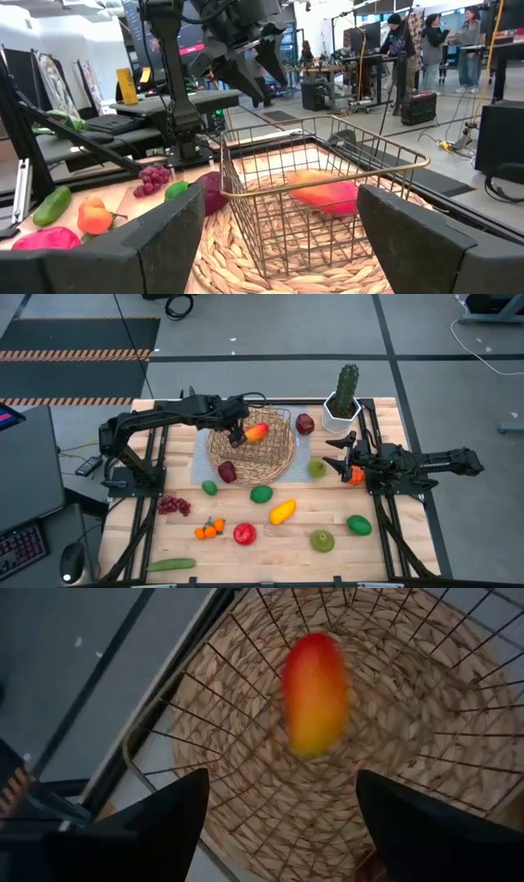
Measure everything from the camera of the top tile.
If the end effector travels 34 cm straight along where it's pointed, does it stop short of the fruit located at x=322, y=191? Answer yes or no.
no
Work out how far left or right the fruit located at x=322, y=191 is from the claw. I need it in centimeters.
right 8.2 cm
